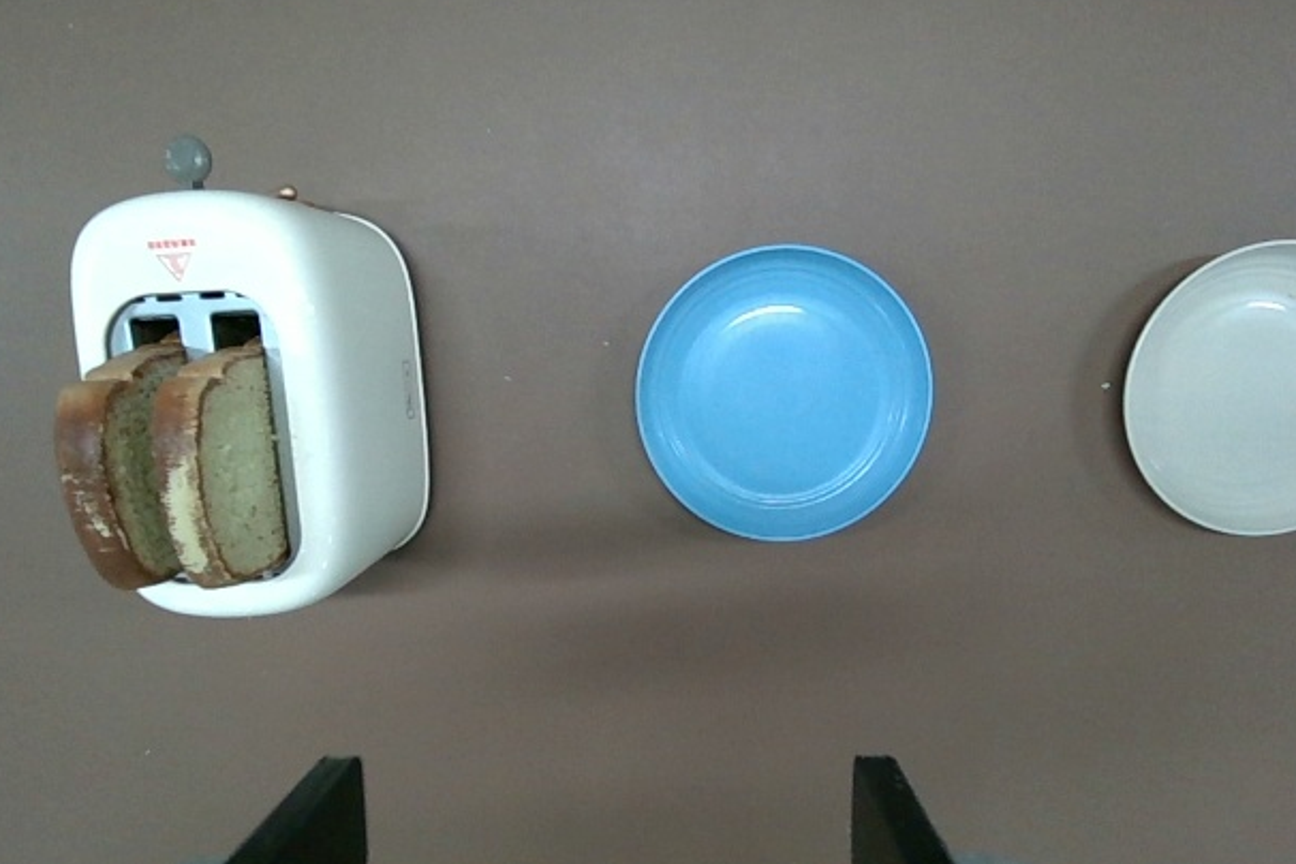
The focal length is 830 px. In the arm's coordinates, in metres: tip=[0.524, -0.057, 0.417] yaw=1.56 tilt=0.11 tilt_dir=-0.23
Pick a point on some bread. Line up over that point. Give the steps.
Bread: at (103, 439)
Spot straight below the gripper: (662, 435)
Offset right in the image ≈ -0.234 m
Offset up in the image ≈ 0.036 m
Image right, in the arm's axes = (cos(yaw), sin(yaw)) = (cos(1.56), sin(1.56)) = (0.011, 1.000)
Image up, in the arm's axes = (-sin(yaw), cos(yaw)) = (-1.000, 0.011)
Move = offset right × image right + offset up × image up = -0.234 × (0.011, 1.000) + 0.036 × (-1.000, 0.011) = (-0.039, -0.234) m
Target = tip + move = (0.524, -0.057) + (-0.039, -0.234) = (0.485, -0.291) m
Distance to move = √((-0.039)² + (-0.234)²) = 0.237 m
Lined up before the move (within 0.02 m)? 0.237 ≥ 0.02, so no
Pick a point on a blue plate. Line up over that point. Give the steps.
Blue plate: at (781, 371)
Spot straight below the gripper: (662, 435)
Offset right in the image ≈ 0.083 m
Offset up in the image ≈ 0.041 m
Image right, in the arm's axes = (cos(yaw), sin(yaw)) = (cos(1.56), sin(1.56)) = (0.011, 1.000)
Image up, in the arm's axes = (-sin(yaw), cos(yaw)) = (-1.000, 0.011)
Move = offset right × image right + offset up × image up = 0.083 × (0.011, 1.000) + 0.041 × (-1.000, 0.011) = (-0.040, 0.083) m
Target = tip + move = (0.524, -0.057) + (-0.040, 0.083) = (0.484, 0.026) m
Distance to move = √((-0.040)² + 0.083²) = 0.092 m
Lined up before the move (within 0.02 m)? 0.092 ≥ 0.02, so no
